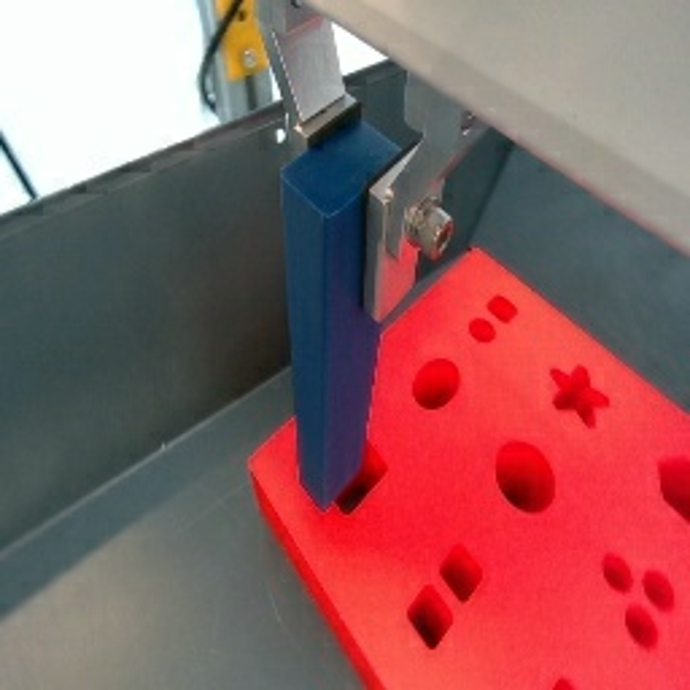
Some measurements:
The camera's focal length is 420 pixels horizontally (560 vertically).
Measure the surface at (338, 615) to the surface at (95, 233), straight line. Give it in cm. Number only.

21.3

Is the surface at (198, 246) nearer the camera than the surface at (621, 521) is? (Y/N)

N

Please report the distance between the lens and the surface at (198, 157). Give it in cm. Number only.

26.2

Say the depth of the surface at (225, 594). Give it in cm. Number only.

26.5

Find the depth of the surface at (95, 233). Give it in cm. Number only.

24.6

Quick sanity check: the surface at (338, 615) more than 9 cm out from the camera? (Y/N)

Y

